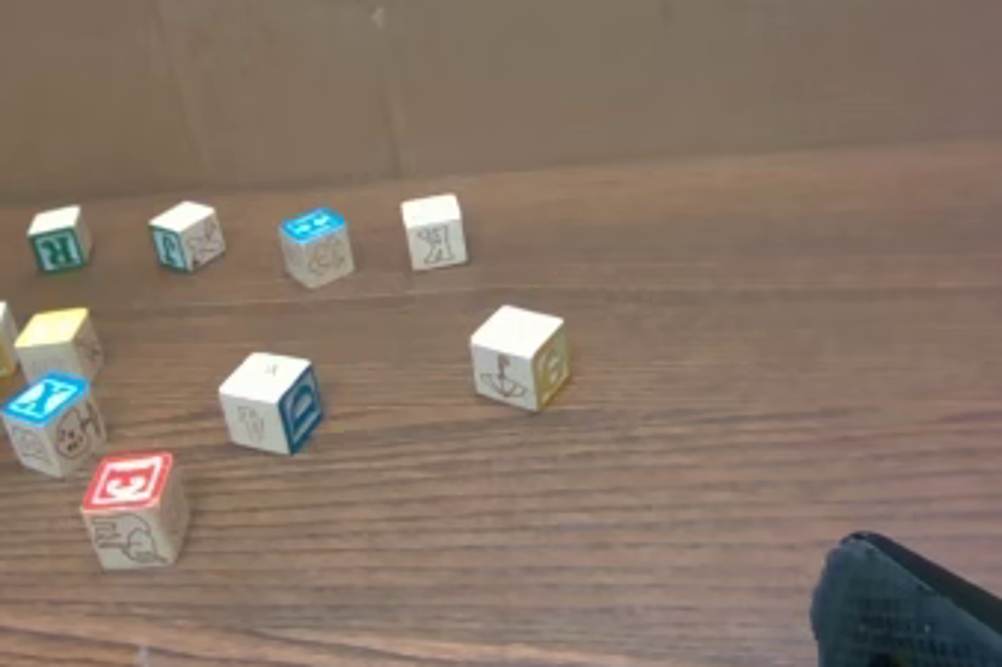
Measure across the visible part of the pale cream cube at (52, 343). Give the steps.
Real size ≈ 4.0 cm
Opposite edges: (16, 343), (99, 343)
Apparent size = 99 - 16 = 83 px
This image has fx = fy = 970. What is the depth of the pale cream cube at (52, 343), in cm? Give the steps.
Distance from the camera = focal length * real size / apparent size = 970 * 4.0 / 83 = 46.7 cm
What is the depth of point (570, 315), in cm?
46.2
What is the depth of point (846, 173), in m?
0.540
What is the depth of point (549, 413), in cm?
40.0
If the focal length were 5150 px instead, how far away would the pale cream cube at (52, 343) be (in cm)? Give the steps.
Distance from the camera = focal length * real size / apparent size = 5150 * 4.0 / 83 = 248.2 cm
